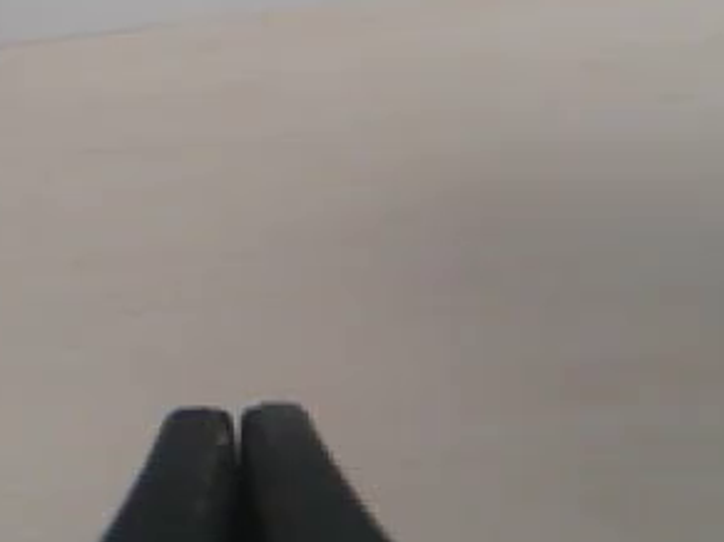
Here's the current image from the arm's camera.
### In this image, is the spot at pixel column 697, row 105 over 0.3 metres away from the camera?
yes

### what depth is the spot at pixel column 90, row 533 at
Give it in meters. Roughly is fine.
0.38

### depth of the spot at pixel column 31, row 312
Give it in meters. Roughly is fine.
0.47

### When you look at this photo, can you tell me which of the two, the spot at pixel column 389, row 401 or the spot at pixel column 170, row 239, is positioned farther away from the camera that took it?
spot at pixel column 170, row 239

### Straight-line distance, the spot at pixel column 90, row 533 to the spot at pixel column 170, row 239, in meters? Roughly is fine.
0.16

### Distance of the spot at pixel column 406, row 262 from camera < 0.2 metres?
no

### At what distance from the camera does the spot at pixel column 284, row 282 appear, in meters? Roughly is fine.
0.47

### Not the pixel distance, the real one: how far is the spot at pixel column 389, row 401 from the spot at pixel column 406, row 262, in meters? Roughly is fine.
0.08

